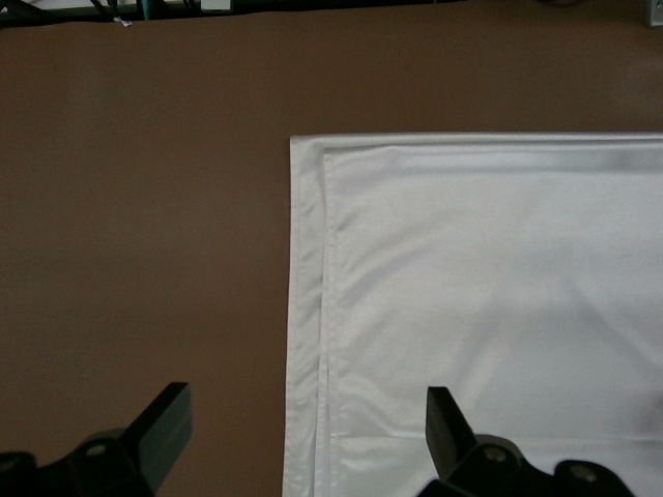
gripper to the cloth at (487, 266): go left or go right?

right

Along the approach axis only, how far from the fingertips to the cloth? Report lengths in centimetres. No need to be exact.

~31 cm

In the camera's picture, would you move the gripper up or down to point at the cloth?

up

